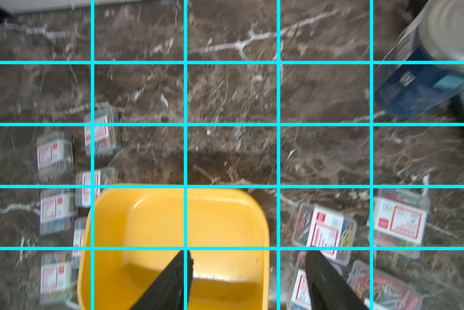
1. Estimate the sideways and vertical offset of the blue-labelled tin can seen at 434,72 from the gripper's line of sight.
0.171 m right / 0.071 m up
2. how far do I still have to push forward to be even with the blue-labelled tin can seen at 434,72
0.126 m
